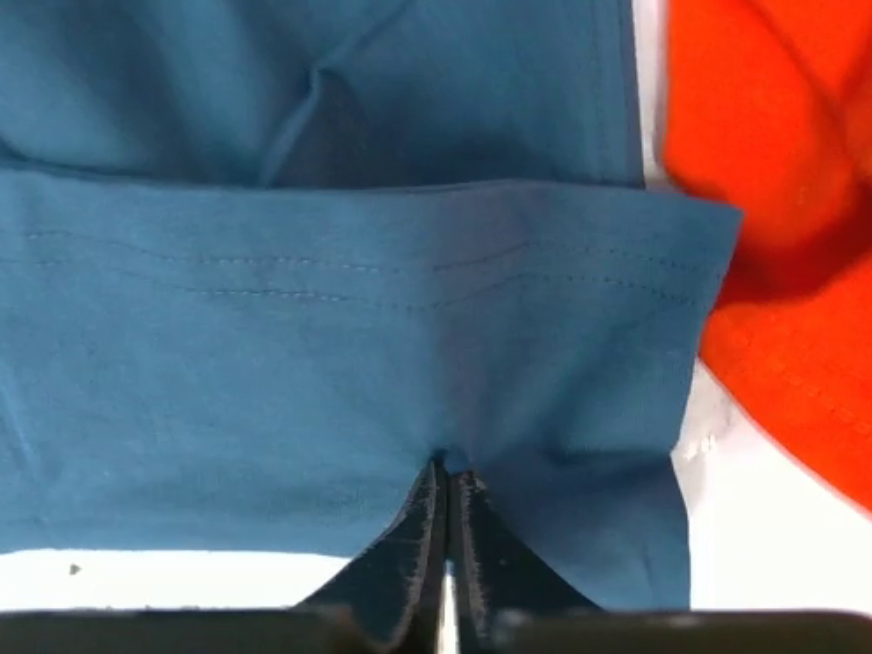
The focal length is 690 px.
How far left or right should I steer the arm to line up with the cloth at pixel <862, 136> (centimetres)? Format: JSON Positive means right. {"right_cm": 6.7}
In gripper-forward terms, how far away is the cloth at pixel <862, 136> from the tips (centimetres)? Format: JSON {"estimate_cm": 2.0}
